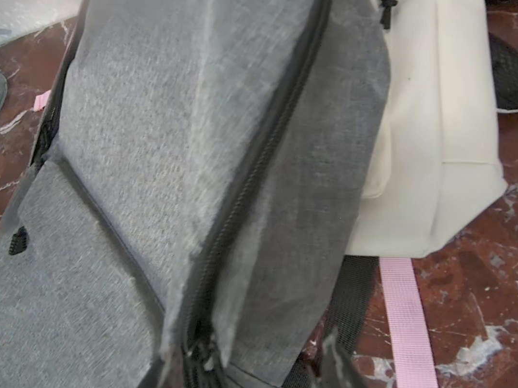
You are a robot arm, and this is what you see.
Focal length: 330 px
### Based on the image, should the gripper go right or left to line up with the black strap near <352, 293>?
Right.

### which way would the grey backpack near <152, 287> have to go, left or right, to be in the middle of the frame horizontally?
Right.

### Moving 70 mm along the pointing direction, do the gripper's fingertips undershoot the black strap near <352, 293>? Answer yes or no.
Yes.

